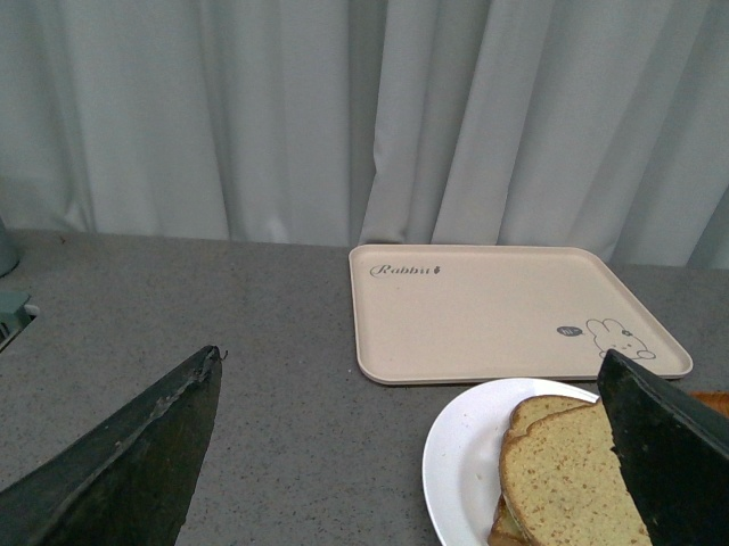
Query: Give the two-axis move, ignoring depth, that centers the gripper on the bread at 563,486. No need to be exact.
Result: 13cm to the right, 21cm down
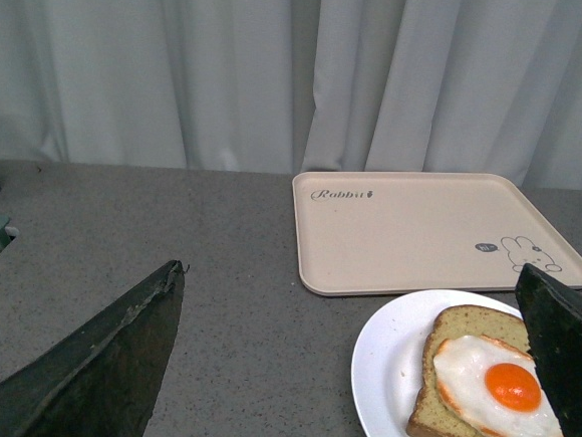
Query: Give the two-axis move, ignoring depth, that centers the gripper on the plate at 388,347. No need to be exact.
Result: 7cm to the right, 24cm down
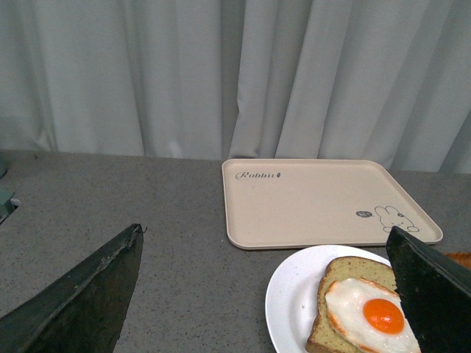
Query: Give the two-axis move, ignoring depth, that centers the gripper on the bread. No need to be exact.
Result: 9cm to the right, 23cm down
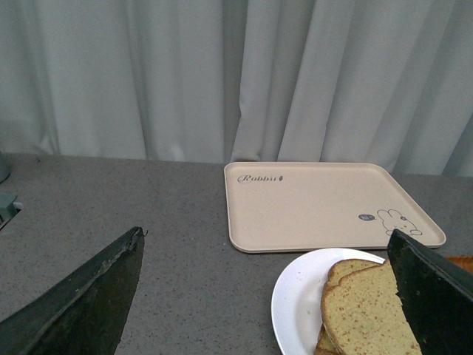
Query: Give the two-axis move, ignoring depth, that centers the gripper on the bread at 363,319. No need to be exact.
Result: 13cm to the right, 22cm down
